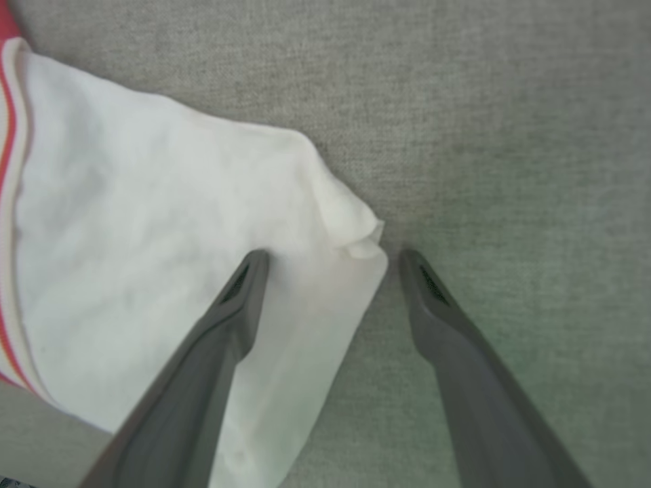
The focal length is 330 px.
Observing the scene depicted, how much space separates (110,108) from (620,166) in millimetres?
146

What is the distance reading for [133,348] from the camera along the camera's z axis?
11.4cm

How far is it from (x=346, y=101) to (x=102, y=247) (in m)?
0.093

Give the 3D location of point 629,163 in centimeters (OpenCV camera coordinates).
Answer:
(7.7, -2.1, 8.0)

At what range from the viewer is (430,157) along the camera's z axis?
0.090 m

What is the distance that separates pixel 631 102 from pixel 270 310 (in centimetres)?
11.3

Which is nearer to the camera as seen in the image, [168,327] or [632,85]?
[632,85]

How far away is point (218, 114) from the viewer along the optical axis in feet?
0.329

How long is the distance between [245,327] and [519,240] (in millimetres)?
76

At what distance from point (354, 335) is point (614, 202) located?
0.079 meters

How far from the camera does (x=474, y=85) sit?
3.39 inches

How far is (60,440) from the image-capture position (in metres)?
0.143

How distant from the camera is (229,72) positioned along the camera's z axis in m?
0.098

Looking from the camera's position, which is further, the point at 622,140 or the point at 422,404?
the point at 422,404

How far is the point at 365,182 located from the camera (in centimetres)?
9.5

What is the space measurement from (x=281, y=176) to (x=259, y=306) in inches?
1.47

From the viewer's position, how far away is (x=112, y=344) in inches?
4.55

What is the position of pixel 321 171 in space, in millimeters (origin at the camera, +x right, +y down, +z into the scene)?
(-1, -21, 95)

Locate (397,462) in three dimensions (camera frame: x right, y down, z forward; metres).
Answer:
(0.024, 0.073, 0.110)

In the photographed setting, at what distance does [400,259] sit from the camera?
9.6cm
